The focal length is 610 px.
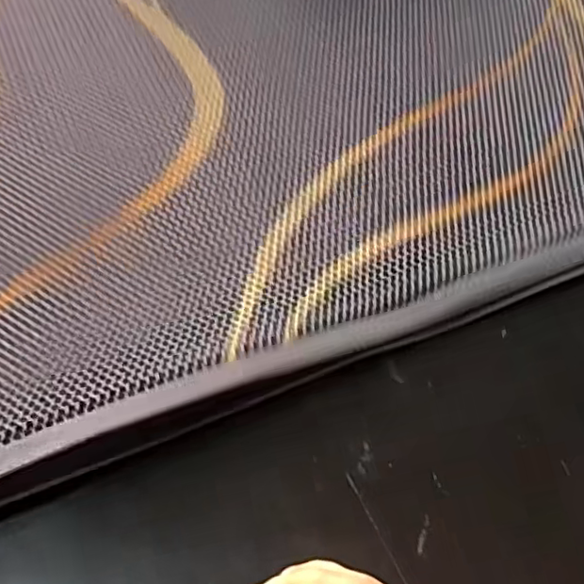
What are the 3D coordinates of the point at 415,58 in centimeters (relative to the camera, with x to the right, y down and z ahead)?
(14.6, -25.7, 77.2)

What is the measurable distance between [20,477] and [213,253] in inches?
10.09

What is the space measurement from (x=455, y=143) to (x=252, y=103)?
0.23m

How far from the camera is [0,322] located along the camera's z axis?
0.55m

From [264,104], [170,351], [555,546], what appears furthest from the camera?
[264,104]

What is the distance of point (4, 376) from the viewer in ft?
1.63

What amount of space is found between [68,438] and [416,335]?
0.30m

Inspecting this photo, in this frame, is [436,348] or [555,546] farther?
[436,348]

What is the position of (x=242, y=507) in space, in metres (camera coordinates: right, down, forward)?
(-0.037, 0.168, 0.447)

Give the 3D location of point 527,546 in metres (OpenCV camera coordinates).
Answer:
(0.176, 0.192, 0.426)

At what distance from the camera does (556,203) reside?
2.022 feet

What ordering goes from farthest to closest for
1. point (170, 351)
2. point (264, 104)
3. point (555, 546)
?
1. point (264, 104)
2. point (170, 351)
3. point (555, 546)

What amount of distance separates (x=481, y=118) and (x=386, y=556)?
0.49 meters

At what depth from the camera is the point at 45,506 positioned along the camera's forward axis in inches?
18.24

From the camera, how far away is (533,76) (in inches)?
29.17

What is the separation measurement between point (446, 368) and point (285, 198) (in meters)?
0.23

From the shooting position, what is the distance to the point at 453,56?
0.77 m

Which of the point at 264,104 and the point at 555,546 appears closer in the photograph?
the point at 555,546

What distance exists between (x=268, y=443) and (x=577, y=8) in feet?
2.22

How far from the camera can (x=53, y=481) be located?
1.565ft

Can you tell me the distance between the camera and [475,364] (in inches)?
20.66

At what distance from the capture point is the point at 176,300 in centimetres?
55.3
